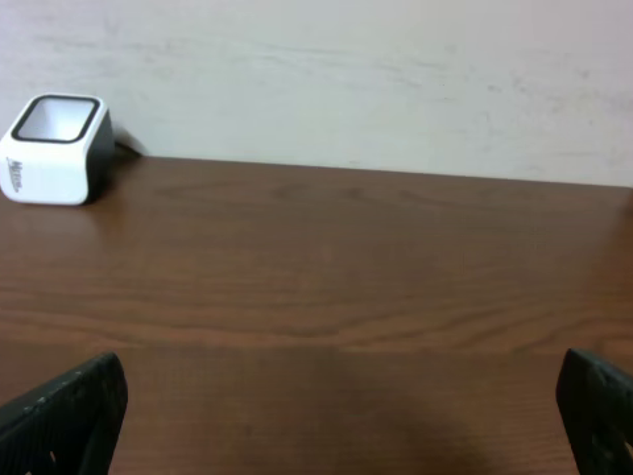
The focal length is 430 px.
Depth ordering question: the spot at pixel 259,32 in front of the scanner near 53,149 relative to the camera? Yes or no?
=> No.
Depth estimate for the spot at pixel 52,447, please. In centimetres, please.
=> The estimated depth of the spot at pixel 52,447 from the camera is 7.2 cm.
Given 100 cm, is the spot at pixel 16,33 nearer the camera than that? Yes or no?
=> Yes.
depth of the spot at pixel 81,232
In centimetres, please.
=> The camera sees the spot at pixel 81,232 at a depth of 42.2 cm.
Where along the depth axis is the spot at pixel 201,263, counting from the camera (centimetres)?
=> Measured from the camera, the spot at pixel 201,263 is 39.6 cm away.
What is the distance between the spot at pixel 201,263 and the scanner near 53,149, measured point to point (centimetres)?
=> The direct distance between the spot at pixel 201,263 and the scanner near 53,149 works out to 19.7 cm.
